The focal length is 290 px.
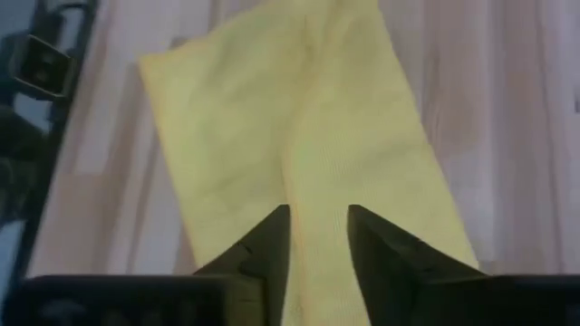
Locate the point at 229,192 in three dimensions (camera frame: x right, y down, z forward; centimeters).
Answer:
(-4.8, 2.1, 22.8)

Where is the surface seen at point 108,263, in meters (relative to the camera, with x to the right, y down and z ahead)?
(-0.149, 0.081, 0.238)

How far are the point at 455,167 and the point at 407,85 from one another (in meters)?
0.07

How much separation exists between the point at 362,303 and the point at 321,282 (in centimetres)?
2.9

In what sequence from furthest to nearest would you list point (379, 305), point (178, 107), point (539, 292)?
point (178, 107) → point (379, 305) → point (539, 292)

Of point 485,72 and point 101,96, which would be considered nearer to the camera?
point 485,72

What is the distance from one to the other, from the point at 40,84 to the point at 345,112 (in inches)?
10.42

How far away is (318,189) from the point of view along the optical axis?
0.21m

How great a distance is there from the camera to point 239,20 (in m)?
0.26

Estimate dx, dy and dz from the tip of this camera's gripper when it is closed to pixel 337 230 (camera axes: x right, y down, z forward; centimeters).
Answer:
(2.2, 2.7, 9.5)

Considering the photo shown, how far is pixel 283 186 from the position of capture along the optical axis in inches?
8.66

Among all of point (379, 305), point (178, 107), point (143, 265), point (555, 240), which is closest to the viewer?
point (379, 305)

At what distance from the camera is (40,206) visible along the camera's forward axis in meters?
0.27

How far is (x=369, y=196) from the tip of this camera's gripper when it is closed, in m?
0.11

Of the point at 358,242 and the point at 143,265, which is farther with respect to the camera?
the point at 143,265

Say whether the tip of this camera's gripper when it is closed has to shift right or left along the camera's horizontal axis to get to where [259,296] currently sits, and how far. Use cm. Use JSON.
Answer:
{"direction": "left", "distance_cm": 1.6}

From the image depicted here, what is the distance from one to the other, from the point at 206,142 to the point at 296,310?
14.5cm

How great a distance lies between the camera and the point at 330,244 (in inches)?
8.02

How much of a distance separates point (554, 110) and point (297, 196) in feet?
0.59

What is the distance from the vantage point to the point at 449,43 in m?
0.22

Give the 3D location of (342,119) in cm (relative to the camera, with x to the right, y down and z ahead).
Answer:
(3.8, -3.5, 22.2)

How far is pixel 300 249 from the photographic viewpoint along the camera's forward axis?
0.680 feet

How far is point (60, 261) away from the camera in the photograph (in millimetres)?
249

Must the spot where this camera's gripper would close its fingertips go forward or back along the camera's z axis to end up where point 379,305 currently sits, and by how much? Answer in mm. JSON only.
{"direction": "back", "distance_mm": 33}

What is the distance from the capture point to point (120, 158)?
258 millimetres

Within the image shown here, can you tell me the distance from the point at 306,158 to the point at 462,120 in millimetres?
112

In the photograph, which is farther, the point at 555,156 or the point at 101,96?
the point at 101,96
